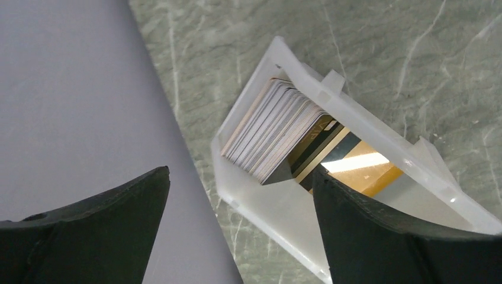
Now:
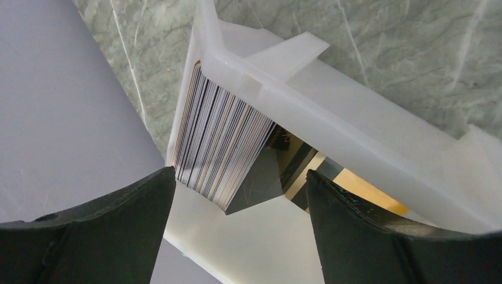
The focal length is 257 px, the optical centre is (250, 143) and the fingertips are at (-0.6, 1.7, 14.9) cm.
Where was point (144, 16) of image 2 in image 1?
[196, 35]
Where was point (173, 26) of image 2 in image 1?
[218, 44]
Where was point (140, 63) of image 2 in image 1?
[184, 68]
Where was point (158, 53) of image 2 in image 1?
[202, 62]
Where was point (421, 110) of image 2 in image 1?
[380, 110]
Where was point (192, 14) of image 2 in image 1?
[234, 38]
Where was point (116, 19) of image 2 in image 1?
[171, 34]
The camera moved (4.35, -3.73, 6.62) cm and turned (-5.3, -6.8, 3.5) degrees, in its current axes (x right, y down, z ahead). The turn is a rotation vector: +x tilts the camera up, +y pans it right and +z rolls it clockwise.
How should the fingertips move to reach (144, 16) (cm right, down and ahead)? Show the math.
In image 1: (196, 35)
Lens distortion: small
With the camera's turn undone = (196, 35) rotated by (5.3, 6.8, -3.5) degrees = (218, 11)
Disparity in x = 218 - 144 = 74 px
Pixels from centre = 218 - 250 = -32 px
Depth = (focal length * move right - pixels from centre * move ahead) / disparity = (257 * 4.35 - (-32) * 6.62) / 74 = (1117.95 - (-211.84)) / 74 = 1329.79 / 74 = 18.0 cm
Right of the camera: about -7.5 cm
Down from the camera: about -9.1 cm
Offset = (right, down, depth) - fingertips = (-7.5, -9.1, 18.0) - (-0.6, 1.7, 14.9) = (-6.9, -10.8, 3.1) cm
Is that point where the fingertips would close? no
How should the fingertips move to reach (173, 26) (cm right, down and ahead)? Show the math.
In image 1: (218, 44)
Lens distortion: small
With the camera's turn undone = (218, 44) rotated by (5.3, 6.8, -3.5) degrees = (241, 18)
Disparity in x = 241 - 173 = 68 px
Pixels from centre = 241 - 250 = -9 px
Depth = (focal length * move right - pixels from centre * move ahead) / disparity = (257 * 4.35 - (-9) * 6.62) / 68 = (1117.95 - (-59.58)) / 68 = 1177.53 / 68 = 17.3 cm
Right of the camera = (x - centre x) * depth / focal length = (173 - 250) * 17.3 / 257 = -5.2 cm
Down from the camera = (y - centre y) * depth / focal length = (26 - 143) * 17.3 / 257 = -7.9 cm
Offset = (right, down, depth) - fingertips = (-5.2, -7.9, 17.3) - (-0.6, 1.7, 14.9) = (-4.6, -9.6, 2.4) cm
Is that point where the fingertips would close? no
